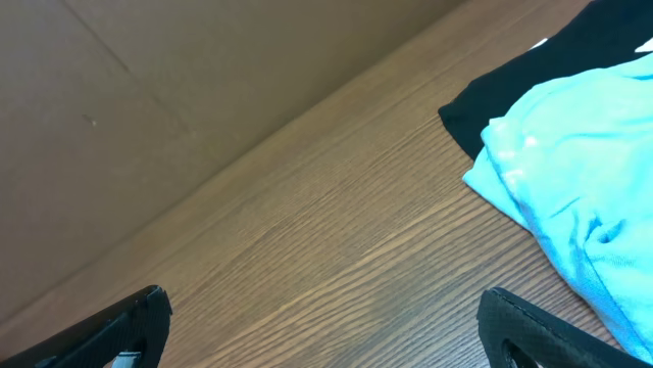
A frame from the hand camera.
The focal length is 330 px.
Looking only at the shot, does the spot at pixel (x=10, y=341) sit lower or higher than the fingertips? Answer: The spot at pixel (x=10, y=341) is lower in the shot.
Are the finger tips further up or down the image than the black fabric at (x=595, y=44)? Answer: The finger tips are further down in the image.
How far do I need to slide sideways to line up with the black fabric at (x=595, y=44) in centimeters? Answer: About 28.0 centimetres right, I think.
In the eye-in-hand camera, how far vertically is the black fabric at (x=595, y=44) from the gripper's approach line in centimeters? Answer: 6.0 centimetres up in the wrist view.
